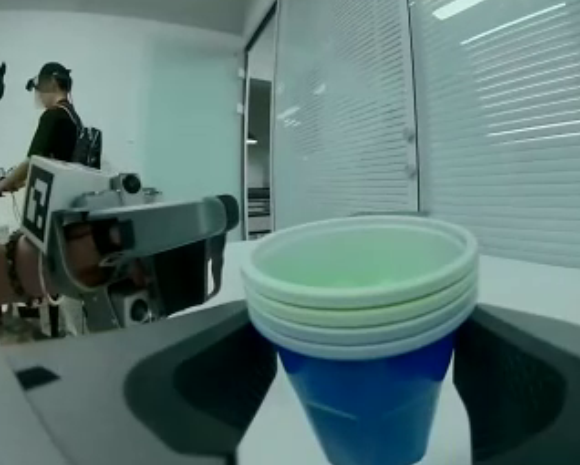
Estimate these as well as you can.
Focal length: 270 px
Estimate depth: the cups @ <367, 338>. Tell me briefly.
About 57 mm.
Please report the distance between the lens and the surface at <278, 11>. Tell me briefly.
About 1492 mm from the camera.
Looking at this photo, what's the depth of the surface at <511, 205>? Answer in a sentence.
It's about 437 mm away.
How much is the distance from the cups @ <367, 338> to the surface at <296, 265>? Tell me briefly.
Somewhere around 44 mm.
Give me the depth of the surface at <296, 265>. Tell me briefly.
Maybe 97 mm.
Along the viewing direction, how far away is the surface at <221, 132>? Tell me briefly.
About 2434 mm from the camera.
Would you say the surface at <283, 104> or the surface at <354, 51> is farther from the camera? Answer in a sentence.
The surface at <283, 104> is more distant.
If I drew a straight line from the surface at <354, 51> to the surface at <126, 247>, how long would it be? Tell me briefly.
~980 mm
